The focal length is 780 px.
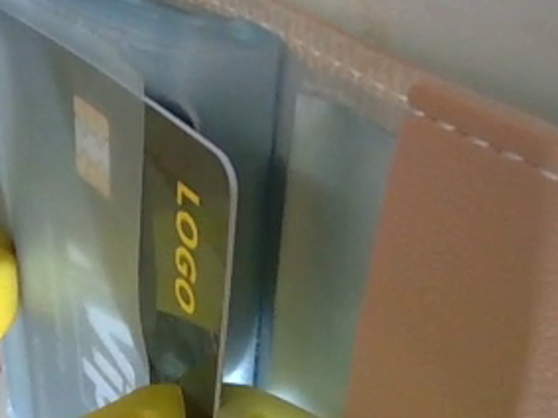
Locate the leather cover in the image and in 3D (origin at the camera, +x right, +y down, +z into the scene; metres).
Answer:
(553, 308), at (0.023, 0.008, 0.068)

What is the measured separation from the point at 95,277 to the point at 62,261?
0.034 feet

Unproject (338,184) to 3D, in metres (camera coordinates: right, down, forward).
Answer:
(0.006, -0.003, 0.082)

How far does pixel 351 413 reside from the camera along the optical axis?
0.282 ft

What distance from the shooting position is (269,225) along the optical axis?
3.52 inches

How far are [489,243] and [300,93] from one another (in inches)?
0.98

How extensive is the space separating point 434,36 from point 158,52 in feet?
0.10

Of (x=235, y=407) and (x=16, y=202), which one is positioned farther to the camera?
(x=16, y=202)

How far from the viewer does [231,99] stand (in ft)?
0.26

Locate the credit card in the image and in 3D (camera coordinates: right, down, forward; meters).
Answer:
[188, 239], at (-0.010, 0.003, 0.085)

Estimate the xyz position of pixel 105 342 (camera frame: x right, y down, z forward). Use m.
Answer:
(-0.025, 0.019, 0.109)

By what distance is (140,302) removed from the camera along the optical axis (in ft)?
0.32

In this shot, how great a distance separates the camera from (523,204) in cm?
6.7

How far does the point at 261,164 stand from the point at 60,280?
4.7 cm

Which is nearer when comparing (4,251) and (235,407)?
(235,407)

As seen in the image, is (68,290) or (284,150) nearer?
(284,150)

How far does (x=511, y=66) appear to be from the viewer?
0.07 meters

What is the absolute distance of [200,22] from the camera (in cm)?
8.4

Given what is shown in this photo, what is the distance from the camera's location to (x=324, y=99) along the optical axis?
7.9 cm
